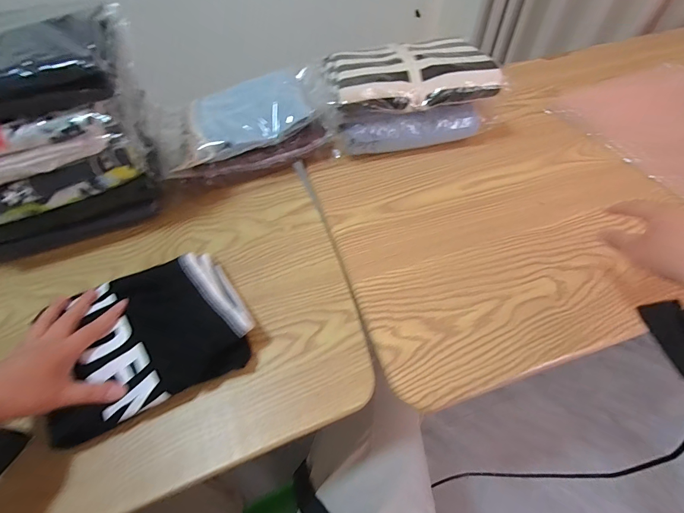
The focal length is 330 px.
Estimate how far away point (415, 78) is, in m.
0.504
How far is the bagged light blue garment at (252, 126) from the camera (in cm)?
52.7
